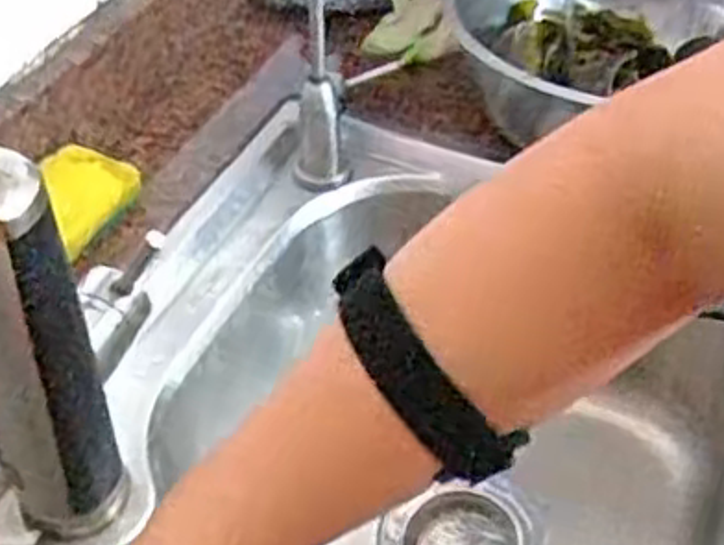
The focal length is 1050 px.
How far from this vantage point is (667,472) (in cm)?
70.0

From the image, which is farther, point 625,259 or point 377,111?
point 377,111

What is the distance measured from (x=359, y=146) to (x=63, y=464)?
0.335 metres

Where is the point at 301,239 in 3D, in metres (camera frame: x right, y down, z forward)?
(-0.040, -0.022, 0.699)

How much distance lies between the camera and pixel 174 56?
2.552 feet

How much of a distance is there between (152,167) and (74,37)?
0.101 m

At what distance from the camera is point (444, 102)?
755 millimetres

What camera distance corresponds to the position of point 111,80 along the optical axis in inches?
28.65

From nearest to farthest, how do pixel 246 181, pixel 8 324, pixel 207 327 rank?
pixel 8 324, pixel 207 327, pixel 246 181

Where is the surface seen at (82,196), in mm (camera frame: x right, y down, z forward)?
(-176, -48, 662)

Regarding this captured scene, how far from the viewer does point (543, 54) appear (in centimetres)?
70.7

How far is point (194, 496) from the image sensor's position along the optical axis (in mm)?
337

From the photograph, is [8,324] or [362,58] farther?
[362,58]

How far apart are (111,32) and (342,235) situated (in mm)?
216

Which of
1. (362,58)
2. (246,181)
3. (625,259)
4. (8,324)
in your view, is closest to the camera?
(625,259)

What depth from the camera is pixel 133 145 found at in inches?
28.77

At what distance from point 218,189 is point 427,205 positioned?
0.143 meters

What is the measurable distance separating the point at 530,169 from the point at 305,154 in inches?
15.28

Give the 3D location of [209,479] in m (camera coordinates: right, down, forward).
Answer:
(-0.048, 0.065, 0.337)

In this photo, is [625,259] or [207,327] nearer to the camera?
[625,259]

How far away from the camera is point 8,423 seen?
0.469 meters

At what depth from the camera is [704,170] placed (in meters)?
0.283

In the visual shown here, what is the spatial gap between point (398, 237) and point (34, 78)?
263mm
